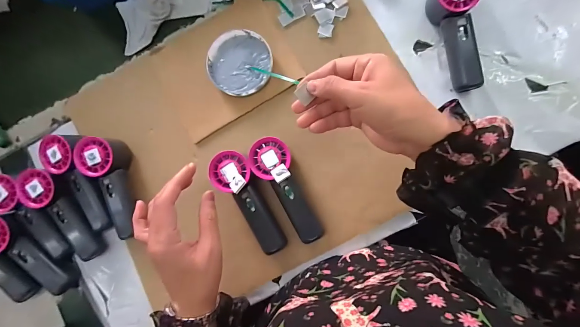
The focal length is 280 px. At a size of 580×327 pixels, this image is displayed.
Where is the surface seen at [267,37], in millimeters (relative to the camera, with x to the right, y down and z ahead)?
(-36, -197, 442)

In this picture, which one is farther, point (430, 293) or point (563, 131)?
point (563, 131)

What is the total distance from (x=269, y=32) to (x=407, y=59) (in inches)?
8.57

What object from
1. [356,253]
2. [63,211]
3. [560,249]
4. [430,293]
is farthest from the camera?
[63,211]

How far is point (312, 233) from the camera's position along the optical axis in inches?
15.67

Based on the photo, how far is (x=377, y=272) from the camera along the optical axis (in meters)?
0.325

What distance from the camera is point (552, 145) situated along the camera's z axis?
38.9 centimetres

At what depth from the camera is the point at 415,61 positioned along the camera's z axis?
42.8 centimetres

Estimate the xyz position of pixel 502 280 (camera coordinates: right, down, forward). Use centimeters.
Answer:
(22.2, 12.2, 29.5)

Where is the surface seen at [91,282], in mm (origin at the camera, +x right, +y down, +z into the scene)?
(-319, 192, 454)

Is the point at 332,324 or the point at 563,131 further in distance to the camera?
the point at 563,131

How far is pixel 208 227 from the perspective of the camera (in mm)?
315

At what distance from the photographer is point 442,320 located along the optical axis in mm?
196

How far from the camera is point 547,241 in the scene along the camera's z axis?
0.823 feet

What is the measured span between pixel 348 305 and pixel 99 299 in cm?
42.2

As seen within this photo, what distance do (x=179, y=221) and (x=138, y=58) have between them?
0.280 metres

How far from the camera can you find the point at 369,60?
10.89 inches

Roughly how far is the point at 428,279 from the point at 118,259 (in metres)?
0.452

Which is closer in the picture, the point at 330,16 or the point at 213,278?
the point at 213,278

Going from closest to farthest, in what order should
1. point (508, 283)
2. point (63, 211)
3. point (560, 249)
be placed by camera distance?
point (560, 249) → point (508, 283) → point (63, 211)

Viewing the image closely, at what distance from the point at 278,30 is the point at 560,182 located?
1.293ft

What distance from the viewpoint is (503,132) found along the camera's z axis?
9.48 inches

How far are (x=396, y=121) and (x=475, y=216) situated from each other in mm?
122
